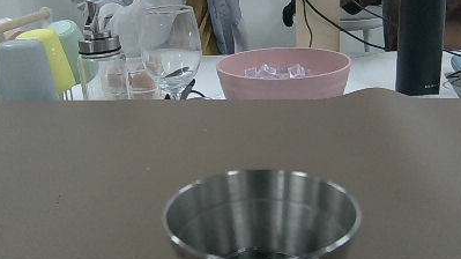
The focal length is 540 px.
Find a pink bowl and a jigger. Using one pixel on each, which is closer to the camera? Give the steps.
Pink bowl: pixel (240, 87), depth ~ 71.5 cm
Jigger: pixel (261, 237), depth ~ 15.3 cm
Depths: 15.3 < 71.5
Closer: jigger
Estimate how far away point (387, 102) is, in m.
0.555
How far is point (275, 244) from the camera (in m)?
0.153
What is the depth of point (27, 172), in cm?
44.1
